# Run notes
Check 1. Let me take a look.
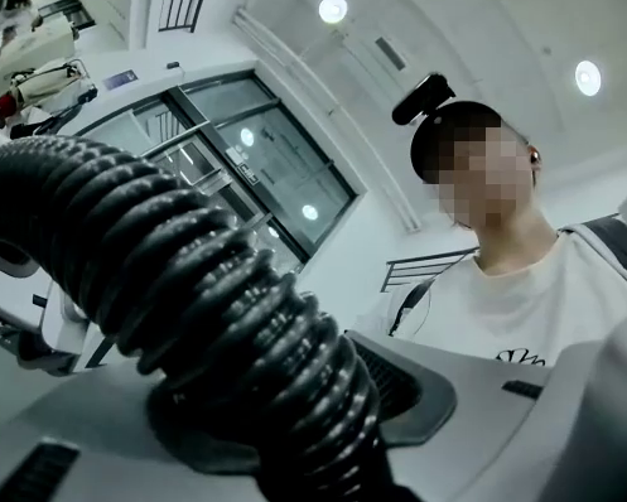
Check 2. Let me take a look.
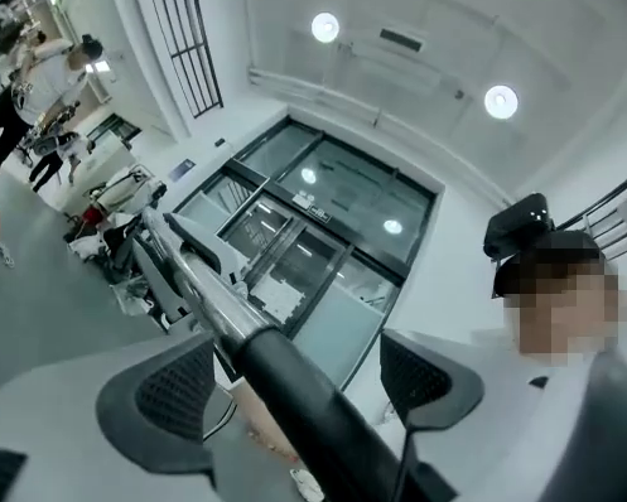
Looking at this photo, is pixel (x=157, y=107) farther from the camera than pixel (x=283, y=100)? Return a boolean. false
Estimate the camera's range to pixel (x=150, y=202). approximately 2.32 meters
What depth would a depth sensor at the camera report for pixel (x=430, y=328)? approximately 2.28 meters
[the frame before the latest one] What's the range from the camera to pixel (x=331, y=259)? approximately 3.06 meters
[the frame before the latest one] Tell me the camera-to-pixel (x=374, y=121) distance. approximately 3.49 meters
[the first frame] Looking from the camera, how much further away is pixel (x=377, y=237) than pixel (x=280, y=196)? approximately 0.62 meters
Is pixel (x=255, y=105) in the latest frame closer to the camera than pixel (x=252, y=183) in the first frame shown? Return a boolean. false
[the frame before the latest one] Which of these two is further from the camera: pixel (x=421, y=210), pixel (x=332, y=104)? pixel (x=421, y=210)
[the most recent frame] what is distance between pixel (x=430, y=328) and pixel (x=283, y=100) approximately 5.36 meters
